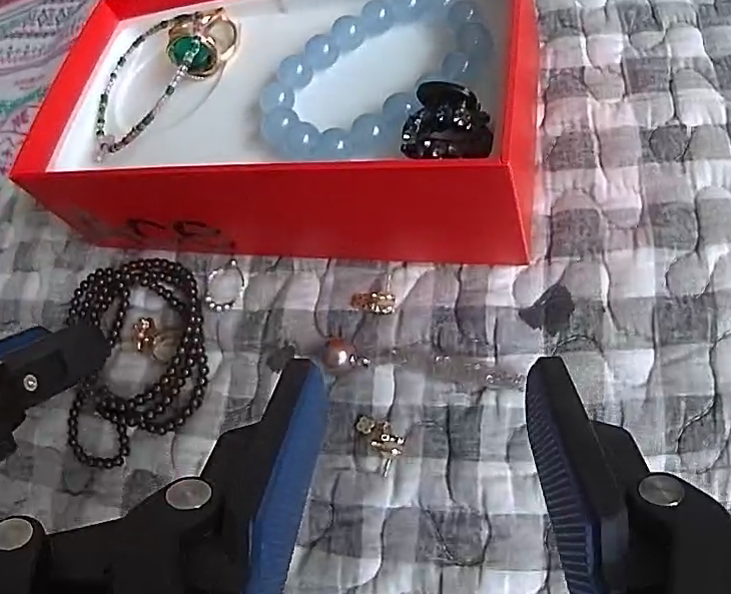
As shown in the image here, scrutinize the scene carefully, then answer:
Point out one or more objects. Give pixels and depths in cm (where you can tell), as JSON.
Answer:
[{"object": "small gold earring", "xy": [383, 437], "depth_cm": 17.9}, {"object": "green-stone gold ring", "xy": [195, 49]}, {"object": "pale blue bead bracelet", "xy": [368, 79]}, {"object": "dark red bead necklace", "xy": [190, 356]}, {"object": "red box", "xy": [287, 204], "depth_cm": 17.5}]

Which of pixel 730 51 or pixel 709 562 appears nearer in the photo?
pixel 709 562

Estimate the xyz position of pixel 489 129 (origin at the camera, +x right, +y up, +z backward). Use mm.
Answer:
(33, 45, -159)

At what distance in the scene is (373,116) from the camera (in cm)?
17.2

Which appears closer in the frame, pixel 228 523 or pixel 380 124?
pixel 228 523

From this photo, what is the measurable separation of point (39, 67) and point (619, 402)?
46.0 cm

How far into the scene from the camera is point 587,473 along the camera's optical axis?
0.08 metres

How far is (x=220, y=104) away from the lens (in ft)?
0.68

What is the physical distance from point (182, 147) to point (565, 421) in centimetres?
16.3

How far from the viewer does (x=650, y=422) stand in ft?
0.50

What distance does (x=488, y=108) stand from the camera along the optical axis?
0.536 feet

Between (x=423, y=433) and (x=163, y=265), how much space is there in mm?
119

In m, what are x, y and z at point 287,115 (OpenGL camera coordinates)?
(-0.025, 0.055, -0.183)

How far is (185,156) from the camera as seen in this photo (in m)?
0.20

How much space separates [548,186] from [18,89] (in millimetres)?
412

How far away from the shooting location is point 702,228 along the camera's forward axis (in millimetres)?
168

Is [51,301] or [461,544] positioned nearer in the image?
[461,544]

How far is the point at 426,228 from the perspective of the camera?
0.17 metres
